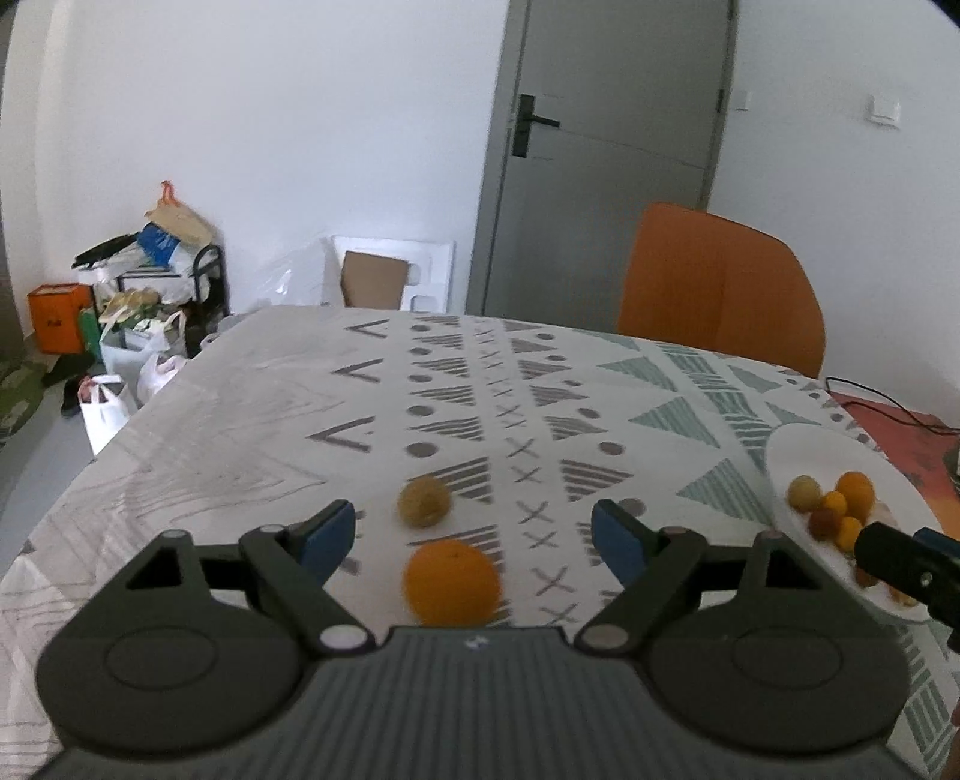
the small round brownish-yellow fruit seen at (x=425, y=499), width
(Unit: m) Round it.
approx. 0.03 m
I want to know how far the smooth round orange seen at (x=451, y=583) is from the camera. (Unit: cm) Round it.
approx. 17 cm
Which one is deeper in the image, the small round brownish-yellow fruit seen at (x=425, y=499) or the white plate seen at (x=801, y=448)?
the white plate
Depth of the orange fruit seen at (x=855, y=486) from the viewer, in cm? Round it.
approx. 25 cm
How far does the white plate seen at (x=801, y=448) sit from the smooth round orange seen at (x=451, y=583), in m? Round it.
approx. 0.30 m
